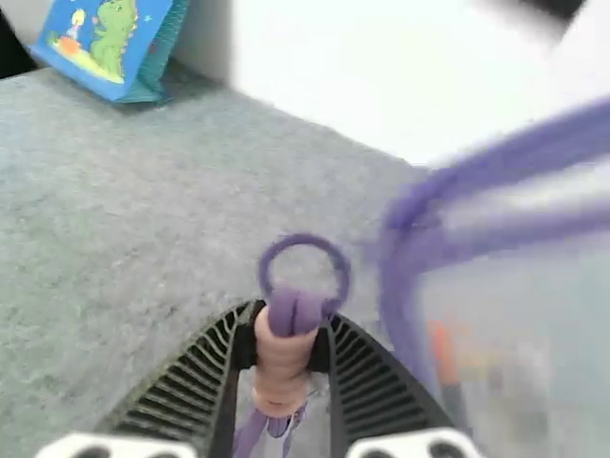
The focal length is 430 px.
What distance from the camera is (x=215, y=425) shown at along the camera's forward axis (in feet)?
0.27

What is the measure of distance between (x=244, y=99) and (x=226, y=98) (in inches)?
0.97

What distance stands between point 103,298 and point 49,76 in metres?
0.44

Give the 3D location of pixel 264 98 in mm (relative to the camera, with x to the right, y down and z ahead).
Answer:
(-70, -184, 605)

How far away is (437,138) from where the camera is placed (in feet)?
1.58

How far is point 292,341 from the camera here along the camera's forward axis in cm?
11.5

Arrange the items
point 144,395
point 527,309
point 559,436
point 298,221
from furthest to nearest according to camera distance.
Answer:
point 298,221, point 527,309, point 559,436, point 144,395

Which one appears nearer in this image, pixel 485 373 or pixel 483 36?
pixel 485 373

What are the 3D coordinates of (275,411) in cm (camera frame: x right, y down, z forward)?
(-1.1, 5.4, 12.7)

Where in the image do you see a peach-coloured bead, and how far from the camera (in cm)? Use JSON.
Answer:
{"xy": [280, 374], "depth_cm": 11.8}

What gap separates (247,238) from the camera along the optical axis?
1.235 feet

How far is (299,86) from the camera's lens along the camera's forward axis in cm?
56.1

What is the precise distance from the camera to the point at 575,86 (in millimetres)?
384

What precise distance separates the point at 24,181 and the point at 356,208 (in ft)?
1.04

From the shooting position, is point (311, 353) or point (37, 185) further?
point (37, 185)

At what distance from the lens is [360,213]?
1.374ft

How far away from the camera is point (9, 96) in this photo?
1.774ft

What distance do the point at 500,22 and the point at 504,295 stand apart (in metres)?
0.25
